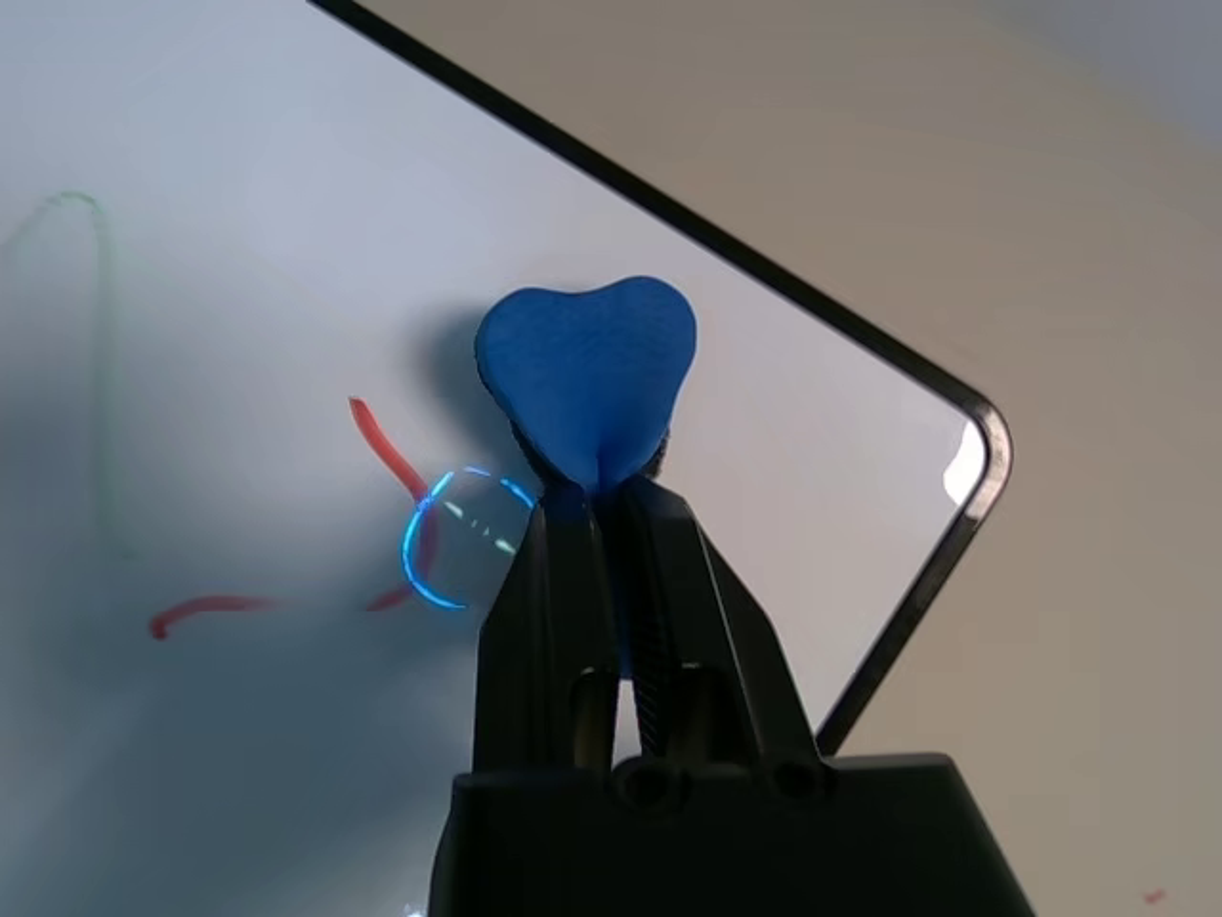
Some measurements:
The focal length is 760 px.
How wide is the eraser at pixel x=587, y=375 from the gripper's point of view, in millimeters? Roughly 35 mm
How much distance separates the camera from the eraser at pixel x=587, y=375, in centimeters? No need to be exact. Roughly 13 cm
